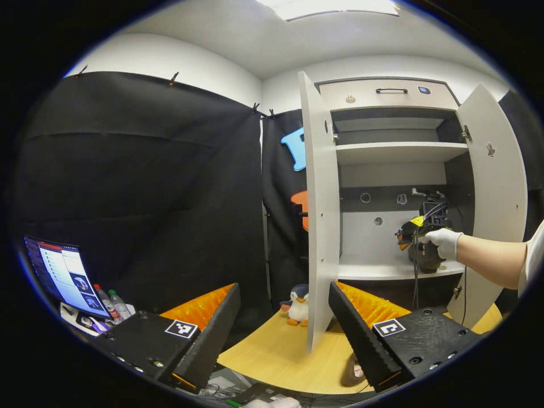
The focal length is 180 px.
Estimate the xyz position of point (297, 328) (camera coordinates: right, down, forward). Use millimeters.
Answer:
(92, 611, 599)

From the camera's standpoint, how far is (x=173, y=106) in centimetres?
71.4

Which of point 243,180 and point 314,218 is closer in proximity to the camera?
point 314,218

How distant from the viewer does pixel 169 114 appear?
27.82 inches

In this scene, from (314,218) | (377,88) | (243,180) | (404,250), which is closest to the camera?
(314,218)

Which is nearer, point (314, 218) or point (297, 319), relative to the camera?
point (314, 218)

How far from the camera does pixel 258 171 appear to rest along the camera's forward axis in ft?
3.991

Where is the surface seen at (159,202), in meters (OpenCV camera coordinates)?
(-0.525, -0.009, 0.725)

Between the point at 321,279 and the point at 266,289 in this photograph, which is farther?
the point at 266,289

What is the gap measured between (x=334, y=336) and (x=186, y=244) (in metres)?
0.817

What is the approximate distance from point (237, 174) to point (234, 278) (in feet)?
2.376

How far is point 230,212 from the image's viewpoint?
103.7 cm

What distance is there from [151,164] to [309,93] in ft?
2.414

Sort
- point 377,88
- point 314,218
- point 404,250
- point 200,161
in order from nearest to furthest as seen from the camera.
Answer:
point 314,218, point 377,88, point 404,250, point 200,161

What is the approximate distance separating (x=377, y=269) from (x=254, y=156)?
3.445ft

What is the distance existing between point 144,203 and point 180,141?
1.262ft

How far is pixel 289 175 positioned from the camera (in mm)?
1203

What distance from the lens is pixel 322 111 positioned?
0.390 m

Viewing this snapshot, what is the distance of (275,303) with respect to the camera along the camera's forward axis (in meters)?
1.264

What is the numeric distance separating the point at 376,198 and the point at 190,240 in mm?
910

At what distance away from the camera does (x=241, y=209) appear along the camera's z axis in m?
1.100

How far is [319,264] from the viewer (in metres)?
0.289

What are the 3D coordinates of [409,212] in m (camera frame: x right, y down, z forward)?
(0.587, 0.038, 0.610)
